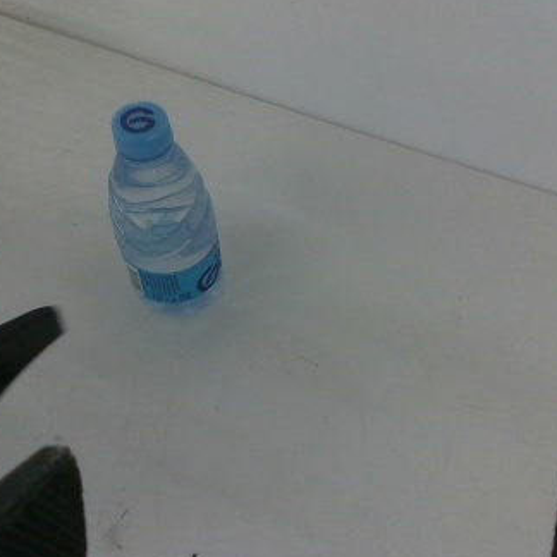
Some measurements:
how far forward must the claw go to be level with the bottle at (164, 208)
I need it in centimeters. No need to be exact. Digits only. 35
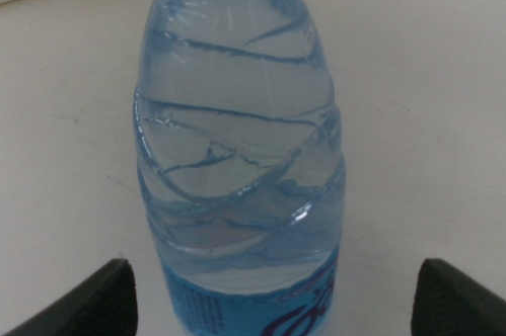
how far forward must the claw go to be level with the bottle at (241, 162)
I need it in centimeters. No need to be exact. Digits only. 14
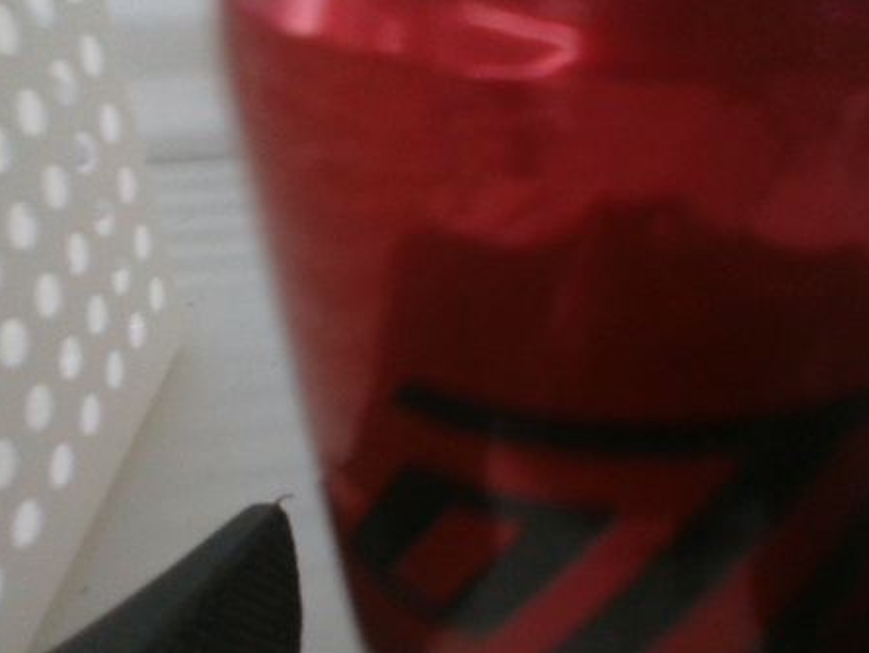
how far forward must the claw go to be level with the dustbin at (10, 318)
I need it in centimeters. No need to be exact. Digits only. 6
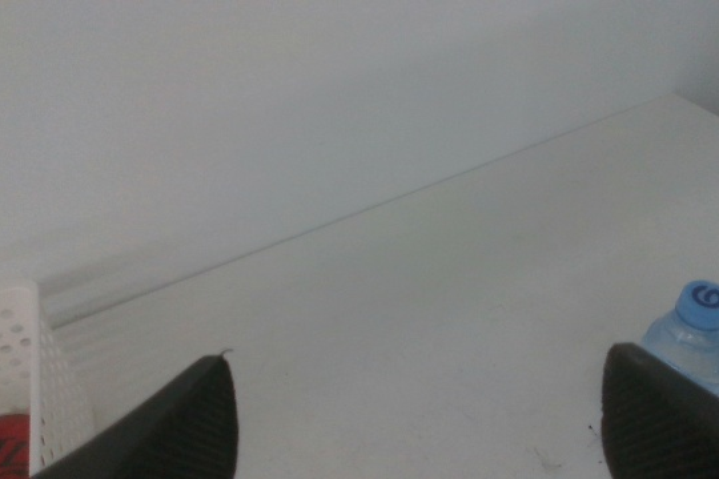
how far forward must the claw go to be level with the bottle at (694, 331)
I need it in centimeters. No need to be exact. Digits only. 28
